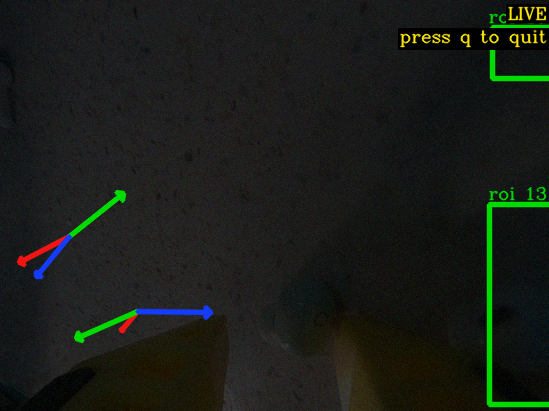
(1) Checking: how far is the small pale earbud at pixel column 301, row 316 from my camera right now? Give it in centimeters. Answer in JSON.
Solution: {"value_cm": 8.6}
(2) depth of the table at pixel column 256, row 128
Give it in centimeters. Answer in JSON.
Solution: {"value_cm": 9.2}
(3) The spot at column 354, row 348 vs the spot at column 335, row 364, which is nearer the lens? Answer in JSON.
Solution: {"value": "spot at column 354, row 348"}
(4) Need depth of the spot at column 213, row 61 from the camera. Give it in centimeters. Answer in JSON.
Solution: {"value_cm": 9.5}
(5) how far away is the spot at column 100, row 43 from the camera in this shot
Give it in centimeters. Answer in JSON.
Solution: {"value_cm": 11.8}
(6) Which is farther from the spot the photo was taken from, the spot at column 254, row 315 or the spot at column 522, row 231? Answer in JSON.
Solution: {"value": "spot at column 254, row 315"}
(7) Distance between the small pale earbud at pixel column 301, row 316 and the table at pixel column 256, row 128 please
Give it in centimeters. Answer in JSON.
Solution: {"value_cm": 5.1}
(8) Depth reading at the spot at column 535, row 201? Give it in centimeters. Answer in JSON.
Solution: {"value_cm": 6.3}
